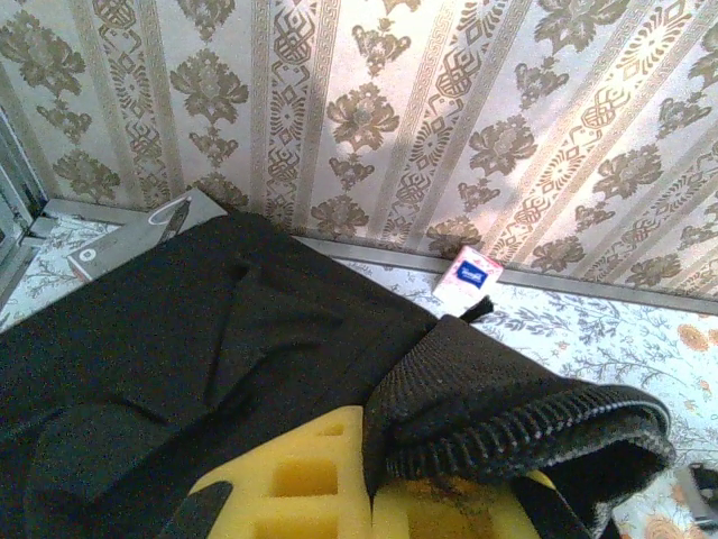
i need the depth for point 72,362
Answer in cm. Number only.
32.4

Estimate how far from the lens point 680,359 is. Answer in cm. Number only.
52.4

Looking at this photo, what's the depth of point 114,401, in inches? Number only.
12.2

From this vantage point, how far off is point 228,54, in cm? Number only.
36.8

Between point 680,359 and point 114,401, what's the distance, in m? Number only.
0.601

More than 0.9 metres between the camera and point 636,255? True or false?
False

